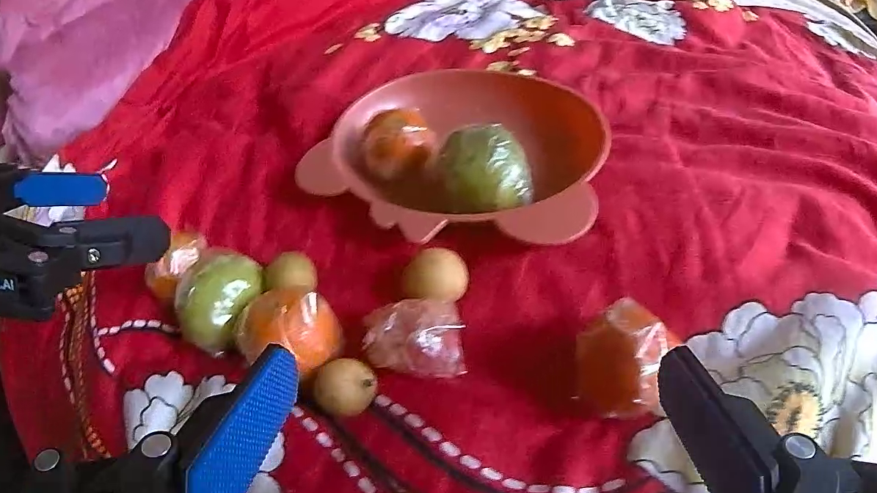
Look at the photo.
With view-space z negative in front of the camera, would the lone wrapped orange near 619,367 or the wrapped green fruit near 486,169 have a z of smaller magnitude? Answer the wrapped green fruit near 486,169 or the lone wrapped orange near 619,367.
=> the lone wrapped orange
Suppose the picture is drawn on a screen starting at its bottom row. Which shows up first, the lone wrapped orange near 619,367 or the wrapped green fruit near 486,169?
=> the lone wrapped orange
On a mirror-reversed display of this view, which side of the lone wrapped orange near 619,367 would the small wrapped packet near 418,346 show up on, left or right?
=> right
